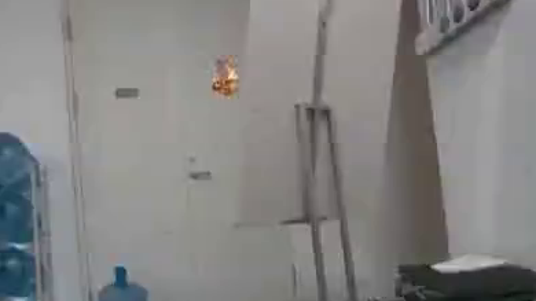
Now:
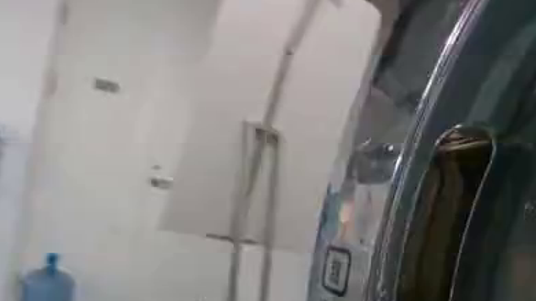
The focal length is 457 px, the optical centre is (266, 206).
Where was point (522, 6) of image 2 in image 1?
out of view
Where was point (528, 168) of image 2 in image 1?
out of view
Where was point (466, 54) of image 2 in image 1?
out of view
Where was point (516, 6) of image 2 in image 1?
out of view
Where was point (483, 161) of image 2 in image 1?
out of view
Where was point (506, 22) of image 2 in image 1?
out of view
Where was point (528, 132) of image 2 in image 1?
out of view
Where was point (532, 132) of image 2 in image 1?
out of view
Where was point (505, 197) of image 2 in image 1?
out of view
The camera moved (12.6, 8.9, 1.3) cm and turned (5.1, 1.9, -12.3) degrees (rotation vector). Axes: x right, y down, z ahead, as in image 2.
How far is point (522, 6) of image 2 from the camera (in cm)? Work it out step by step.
Same point in image 1: out of view, so can't triangulate
Depth by eye ~ 18.5 cm
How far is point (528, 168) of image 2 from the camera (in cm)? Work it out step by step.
Same point in image 1: out of view, so can't triangulate
Depth by eye ~ 21.4 cm
